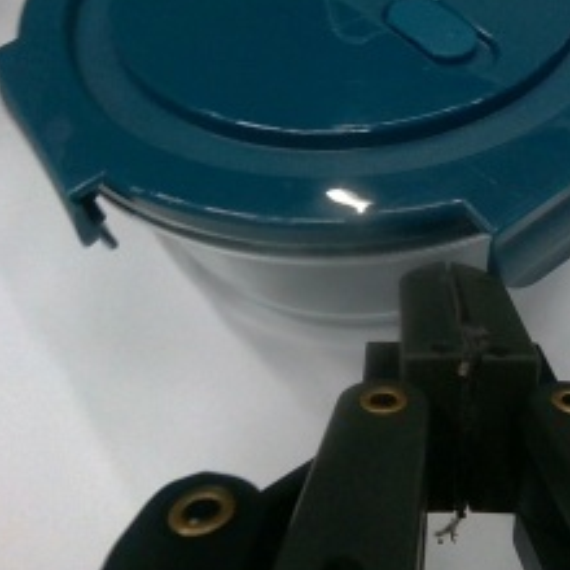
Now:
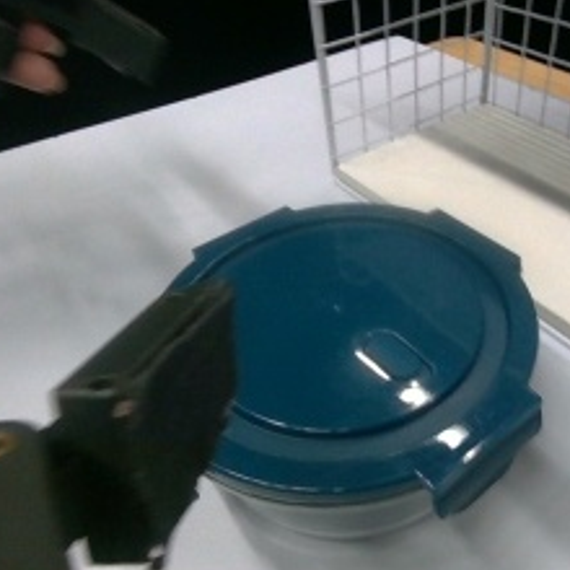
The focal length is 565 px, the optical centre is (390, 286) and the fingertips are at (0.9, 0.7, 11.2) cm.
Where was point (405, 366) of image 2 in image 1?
[452, 42]
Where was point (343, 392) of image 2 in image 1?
[341, 77]
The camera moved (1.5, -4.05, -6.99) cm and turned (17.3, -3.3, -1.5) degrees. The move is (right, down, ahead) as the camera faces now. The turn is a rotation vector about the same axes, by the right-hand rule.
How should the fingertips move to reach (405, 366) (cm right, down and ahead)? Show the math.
Match in image 1: (452, 42)
Lens distortion: small
With the camera's turn undone = (452, 42) rotated by (-17.3, 3.3, 1.5) degrees = (483, 227)
Disparity in y = 227 − 366 = -139 px
Pixels from centre = 227 − 286 = -59 px
Depth = (focal length × move down − pixels from centre × move ahead) / disparity = (565 × (-4.05) − (-59) × (-6.99)) / (-139) = (-2288.25 − 412.41) / (-139) = -2700.66 / (-139) = 19.4 cm
Right of the camera = (x − centre x) × depth / focal length = (405 − 390) × 19.4 / 565 = 0.5 cm
Down from the camera = (y − centre y) × depth / focal length = (366 − 286) × 19.4 / 565 = 2.7 cm
From the fingertips = (right, down, depth) − fingertips = (0.5, 2.7, 19.4) − (0.9, 0.7, 11.2) = (-0.4, 2.0, 8.2) cm
Between the fingers? no
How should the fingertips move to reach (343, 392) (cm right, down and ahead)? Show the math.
Match in image 1: (341, 77)
Lens distortion: small
With the camera's turn undone = (341, 77) rotated by (-17.3, 3.3, 1.5) degrees = (379, 256)
Disparity in y = 256 − 392 = -136 px
Pixels from centre = 256 − 286 = -30 px
Depth = (focal length × move down − pixels from centre × move ahead) / disparity = (565 × (-4.05) − (-30) × (-6.99)) / (-136) = (-2288.25 − 209.7) / (-136) = -2497.95 / (-136) = 18.4 cm
Right of the camera = (x − centre x) × depth / focal length = (343 − 390) × 18.4 / 565 = -1.5 cm
Down from the camera = (y − centre y) × depth / focal length = (392 − 286) × 18.4 / 565 = 3.5 cm
From the fingertips = (right, down, depth) − fingertips = (-1.5, 3.5, 18.4) − (0.9, 0.7, 11.2) = (-2.4, 2.8, 7.2) cm
Between the fingers? no
